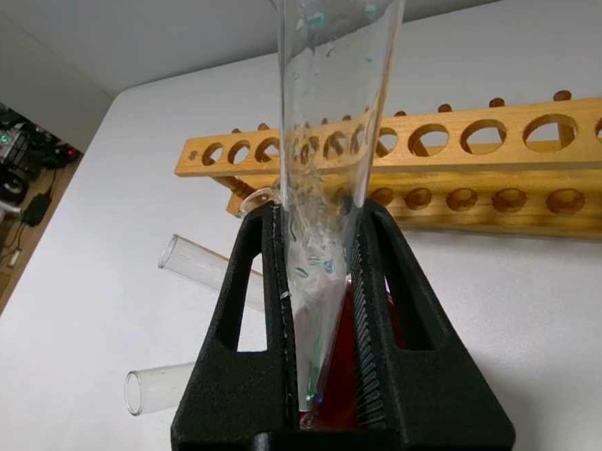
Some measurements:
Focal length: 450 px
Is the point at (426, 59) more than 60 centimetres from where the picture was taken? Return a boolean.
False
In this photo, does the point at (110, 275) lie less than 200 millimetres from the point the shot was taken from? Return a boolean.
False
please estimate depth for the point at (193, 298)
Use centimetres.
41.9 centimetres.
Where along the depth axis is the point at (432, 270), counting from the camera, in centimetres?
31.0 centimetres.
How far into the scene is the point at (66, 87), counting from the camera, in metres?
0.776 metres.
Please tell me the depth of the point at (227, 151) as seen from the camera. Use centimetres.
34.5 centimetres.
